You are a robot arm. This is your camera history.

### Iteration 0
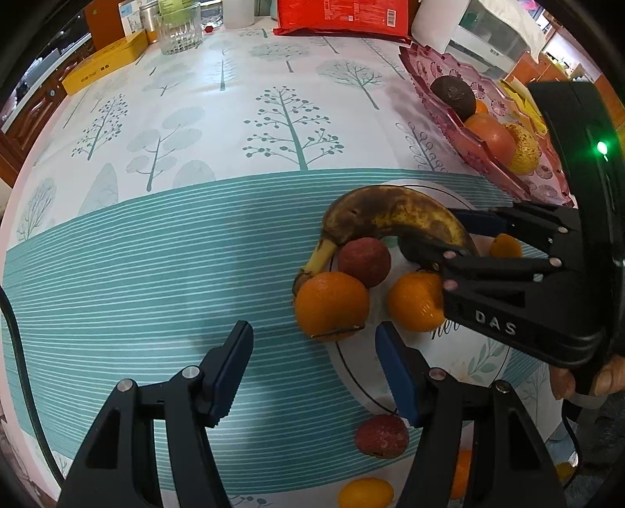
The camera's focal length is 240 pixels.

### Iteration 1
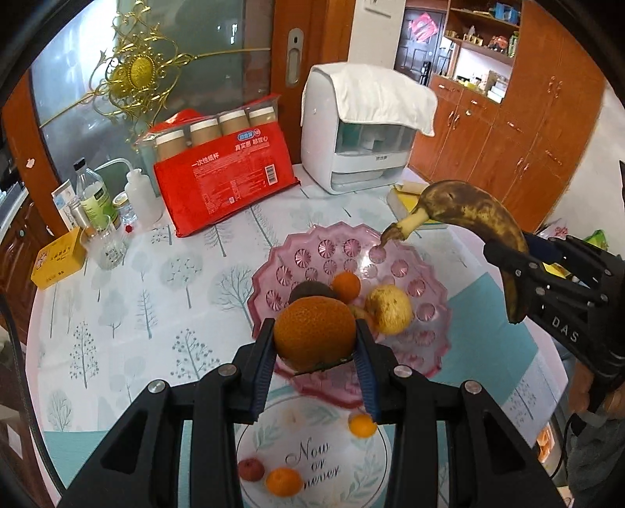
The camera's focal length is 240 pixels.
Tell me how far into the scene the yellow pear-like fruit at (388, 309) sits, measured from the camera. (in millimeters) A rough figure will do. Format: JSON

{"value_mm": 301}

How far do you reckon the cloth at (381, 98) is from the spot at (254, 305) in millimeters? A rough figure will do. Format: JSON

{"value_mm": 434}

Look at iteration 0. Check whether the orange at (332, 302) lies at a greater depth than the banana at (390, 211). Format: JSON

{"value": false}

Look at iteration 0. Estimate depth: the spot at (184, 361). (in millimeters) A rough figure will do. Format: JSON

{"value_mm": 127}

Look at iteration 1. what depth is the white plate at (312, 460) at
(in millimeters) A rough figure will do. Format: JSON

{"value_mm": 227}

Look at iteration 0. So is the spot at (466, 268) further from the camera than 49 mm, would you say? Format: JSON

{"value": true}

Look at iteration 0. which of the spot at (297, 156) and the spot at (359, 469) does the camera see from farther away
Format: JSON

{"value": "spot at (297, 156)"}

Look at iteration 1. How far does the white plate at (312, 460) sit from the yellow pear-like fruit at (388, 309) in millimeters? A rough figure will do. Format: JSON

{"value_mm": 224}

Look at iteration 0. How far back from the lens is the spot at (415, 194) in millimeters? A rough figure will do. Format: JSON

{"value_mm": 149}

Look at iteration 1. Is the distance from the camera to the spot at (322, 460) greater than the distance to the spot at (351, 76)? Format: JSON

{"value": false}

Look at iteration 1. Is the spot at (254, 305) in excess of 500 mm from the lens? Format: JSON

{"value": false}

